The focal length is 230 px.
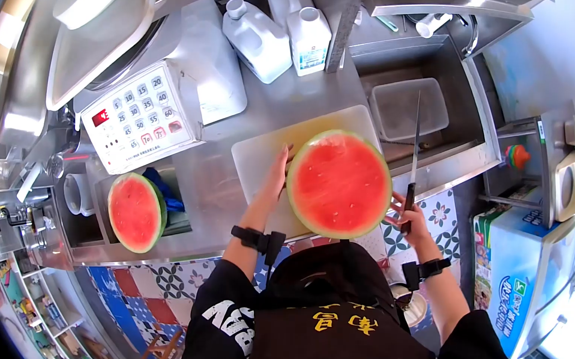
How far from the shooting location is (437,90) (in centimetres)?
73.7

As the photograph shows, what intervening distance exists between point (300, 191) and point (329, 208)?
0.236ft

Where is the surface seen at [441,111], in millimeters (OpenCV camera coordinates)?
(634, -269, 766)

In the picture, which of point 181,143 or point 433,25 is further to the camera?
point 433,25

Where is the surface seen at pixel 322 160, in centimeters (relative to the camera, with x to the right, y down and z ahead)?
(7.4, -4.1, 48.4)

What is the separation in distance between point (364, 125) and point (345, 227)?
0.904ft

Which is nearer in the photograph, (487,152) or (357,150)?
(357,150)

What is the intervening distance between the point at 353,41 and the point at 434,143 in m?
0.581

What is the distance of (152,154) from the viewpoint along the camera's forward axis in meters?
0.300

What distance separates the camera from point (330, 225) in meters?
0.477

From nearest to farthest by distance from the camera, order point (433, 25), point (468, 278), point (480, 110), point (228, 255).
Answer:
point (228, 255)
point (433, 25)
point (480, 110)
point (468, 278)

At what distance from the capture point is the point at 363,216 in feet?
1.565

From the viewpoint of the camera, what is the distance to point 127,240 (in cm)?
59.3

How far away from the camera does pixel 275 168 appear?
445mm

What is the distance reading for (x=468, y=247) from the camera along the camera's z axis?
134.4cm

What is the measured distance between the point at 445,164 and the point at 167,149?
0.716m

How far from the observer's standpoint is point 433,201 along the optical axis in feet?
4.549

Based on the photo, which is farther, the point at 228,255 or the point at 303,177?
the point at 303,177

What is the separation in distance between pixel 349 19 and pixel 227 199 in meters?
0.551

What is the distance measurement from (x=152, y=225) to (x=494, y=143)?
3.748 feet

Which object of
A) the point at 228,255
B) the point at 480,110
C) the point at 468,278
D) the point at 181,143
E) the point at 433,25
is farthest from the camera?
the point at 468,278

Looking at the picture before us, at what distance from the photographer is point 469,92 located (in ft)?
1.879

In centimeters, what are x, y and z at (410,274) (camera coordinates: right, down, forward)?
(26.0, 21.8, 42.0)
